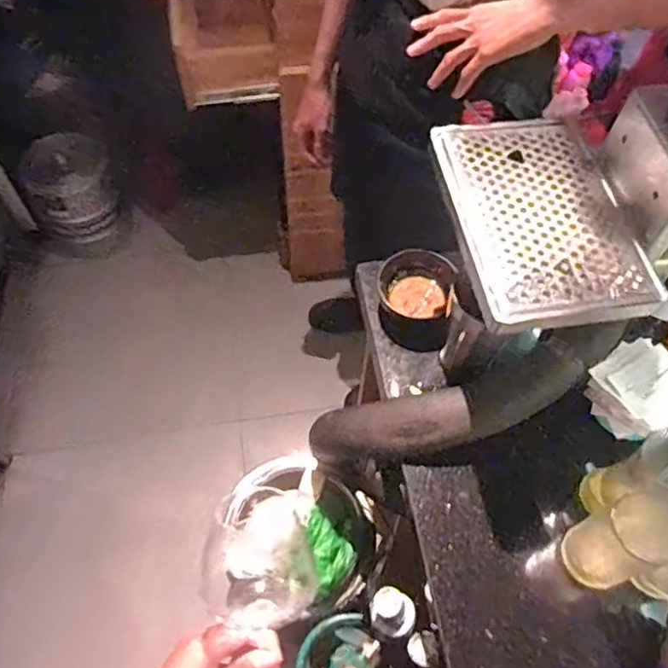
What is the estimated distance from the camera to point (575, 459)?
2.476 feet

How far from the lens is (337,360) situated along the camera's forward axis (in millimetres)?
1640

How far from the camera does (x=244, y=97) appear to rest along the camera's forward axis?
1.261m

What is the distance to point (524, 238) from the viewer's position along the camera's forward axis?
1.956ft

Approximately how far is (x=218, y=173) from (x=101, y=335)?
0.565 m

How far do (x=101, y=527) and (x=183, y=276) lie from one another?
2.356 feet

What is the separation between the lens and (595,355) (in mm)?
732

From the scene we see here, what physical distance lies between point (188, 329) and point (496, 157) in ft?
4.051

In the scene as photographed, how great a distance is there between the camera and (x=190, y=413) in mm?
1597

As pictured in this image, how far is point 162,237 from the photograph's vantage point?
178.4 cm

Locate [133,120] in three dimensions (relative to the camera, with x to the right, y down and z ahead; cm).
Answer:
(-55.3, -58.9, 169.7)

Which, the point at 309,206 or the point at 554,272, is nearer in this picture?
the point at 554,272

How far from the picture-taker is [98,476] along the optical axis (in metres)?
1.467

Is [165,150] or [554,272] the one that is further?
[165,150]

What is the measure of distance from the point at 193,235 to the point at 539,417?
1.272 m

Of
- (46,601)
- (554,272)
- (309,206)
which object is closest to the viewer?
(554,272)

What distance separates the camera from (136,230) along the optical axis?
5.790 feet

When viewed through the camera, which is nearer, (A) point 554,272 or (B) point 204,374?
(A) point 554,272

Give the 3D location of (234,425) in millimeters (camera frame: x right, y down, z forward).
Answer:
(-253, 231, 1562)

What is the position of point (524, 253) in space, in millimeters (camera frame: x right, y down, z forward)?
(182, -77, 588)

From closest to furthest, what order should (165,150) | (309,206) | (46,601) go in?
(46,601), (309,206), (165,150)

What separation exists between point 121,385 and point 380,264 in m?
1.033

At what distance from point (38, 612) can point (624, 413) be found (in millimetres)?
1222
